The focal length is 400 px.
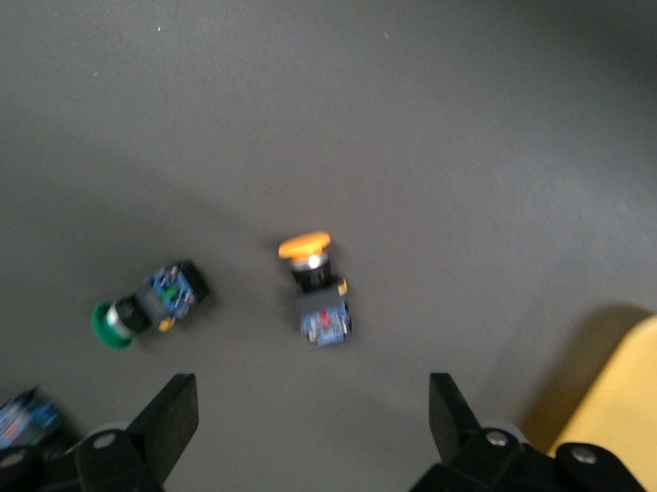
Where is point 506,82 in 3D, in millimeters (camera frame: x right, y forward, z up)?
(129, 291, 122)

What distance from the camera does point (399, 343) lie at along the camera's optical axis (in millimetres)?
321

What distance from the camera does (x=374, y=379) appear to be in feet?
1.070

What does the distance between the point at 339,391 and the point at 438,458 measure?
10.4cm

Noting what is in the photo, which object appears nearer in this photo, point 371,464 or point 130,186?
point 130,186

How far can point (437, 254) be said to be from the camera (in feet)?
1.017

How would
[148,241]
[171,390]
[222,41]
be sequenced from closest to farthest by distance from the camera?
[171,390] < [222,41] < [148,241]

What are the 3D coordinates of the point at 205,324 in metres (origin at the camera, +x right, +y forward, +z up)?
(-0.102, 0.322, -0.063)

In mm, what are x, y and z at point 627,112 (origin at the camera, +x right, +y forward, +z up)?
(220, 292, 101)

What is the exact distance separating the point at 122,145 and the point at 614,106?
371 mm

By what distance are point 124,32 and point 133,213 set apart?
0.135 meters

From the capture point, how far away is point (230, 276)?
1.037 ft

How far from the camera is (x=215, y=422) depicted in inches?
13.15

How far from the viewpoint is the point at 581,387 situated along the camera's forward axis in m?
0.321

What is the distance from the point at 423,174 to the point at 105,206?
0.249 meters

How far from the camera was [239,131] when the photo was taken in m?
0.300

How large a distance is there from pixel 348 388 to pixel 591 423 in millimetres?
202

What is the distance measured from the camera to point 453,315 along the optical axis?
1.038 ft

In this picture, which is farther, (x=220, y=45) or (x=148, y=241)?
(x=148, y=241)

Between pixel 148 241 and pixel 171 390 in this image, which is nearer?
pixel 171 390

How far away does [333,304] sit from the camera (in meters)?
0.291

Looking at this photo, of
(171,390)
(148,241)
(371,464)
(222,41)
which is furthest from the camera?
(371,464)

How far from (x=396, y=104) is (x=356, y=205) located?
81 mm
